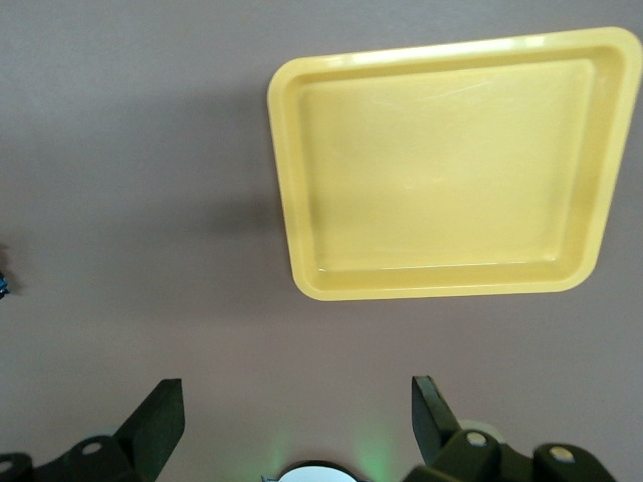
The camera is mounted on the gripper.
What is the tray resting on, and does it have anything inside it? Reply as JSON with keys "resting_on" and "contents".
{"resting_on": "a plain flat surface", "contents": "nothing"}

the surface at 383,411 further than 10in from cam
Return a boolean.
true

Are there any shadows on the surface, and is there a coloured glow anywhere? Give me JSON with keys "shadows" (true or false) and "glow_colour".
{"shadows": true, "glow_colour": "green"}

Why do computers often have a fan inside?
A fan moves air through the computer to carry heat away from parts such as the processor.

Tell me if the tray at pixel 291,191 is nearer to the camera than 30in. Return a boolean.
true

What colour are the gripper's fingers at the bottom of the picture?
The gripper's fingers are black.

In this image, is the surface at 443,186 over 32in away from the camera? Return a boolean.
false

